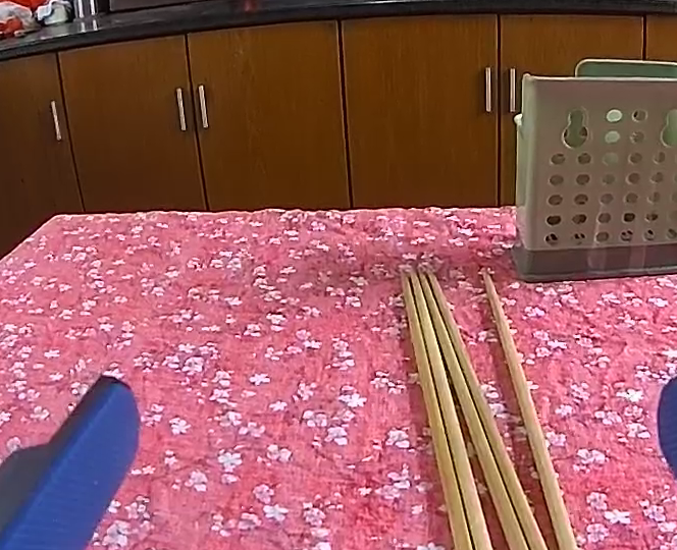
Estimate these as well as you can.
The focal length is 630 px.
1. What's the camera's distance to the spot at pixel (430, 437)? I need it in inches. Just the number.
11.6
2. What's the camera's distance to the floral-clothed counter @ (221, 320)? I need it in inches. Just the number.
16.0
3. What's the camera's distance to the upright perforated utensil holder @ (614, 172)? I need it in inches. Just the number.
14.8
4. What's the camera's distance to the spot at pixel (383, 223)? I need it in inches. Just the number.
20.4
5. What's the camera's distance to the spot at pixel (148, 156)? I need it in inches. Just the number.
62.0
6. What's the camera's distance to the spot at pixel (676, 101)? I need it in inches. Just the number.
13.6
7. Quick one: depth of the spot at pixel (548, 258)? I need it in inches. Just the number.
16.2
